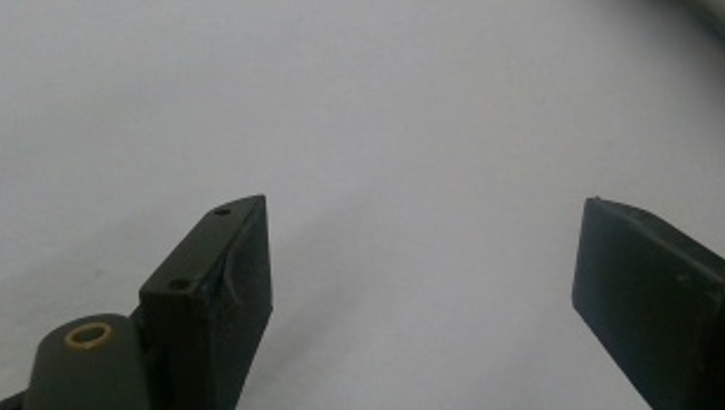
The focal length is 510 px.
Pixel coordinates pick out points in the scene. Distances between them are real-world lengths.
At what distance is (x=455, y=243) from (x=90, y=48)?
0.470 ft

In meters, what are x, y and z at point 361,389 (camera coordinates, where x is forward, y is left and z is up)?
(0.147, 0.000, -0.054)

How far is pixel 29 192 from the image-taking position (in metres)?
0.146

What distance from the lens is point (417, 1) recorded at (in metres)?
0.252

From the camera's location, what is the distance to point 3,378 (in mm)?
121

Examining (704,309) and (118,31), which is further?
(118,31)

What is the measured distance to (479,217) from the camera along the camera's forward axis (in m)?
0.194

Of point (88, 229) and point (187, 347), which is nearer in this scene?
point (187, 347)

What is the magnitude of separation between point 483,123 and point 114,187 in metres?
0.147

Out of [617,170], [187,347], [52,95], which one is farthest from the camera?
[617,170]

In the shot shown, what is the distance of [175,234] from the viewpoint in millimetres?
153

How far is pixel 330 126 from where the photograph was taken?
194mm

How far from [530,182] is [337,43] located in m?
0.100

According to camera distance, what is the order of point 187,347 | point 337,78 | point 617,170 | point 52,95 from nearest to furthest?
point 187,347
point 52,95
point 337,78
point 617,170

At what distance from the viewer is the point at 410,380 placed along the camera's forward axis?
0.153 m

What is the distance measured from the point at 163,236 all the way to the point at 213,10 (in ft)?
0.330

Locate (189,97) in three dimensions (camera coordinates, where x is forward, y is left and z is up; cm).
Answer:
(18.0, 6.0, 3.7)

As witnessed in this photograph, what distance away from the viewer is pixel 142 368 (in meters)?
0.062

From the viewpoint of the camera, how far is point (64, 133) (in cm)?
15.8

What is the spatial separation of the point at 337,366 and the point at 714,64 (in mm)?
319

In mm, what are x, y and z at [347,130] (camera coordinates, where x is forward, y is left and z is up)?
(195, 6, 28)
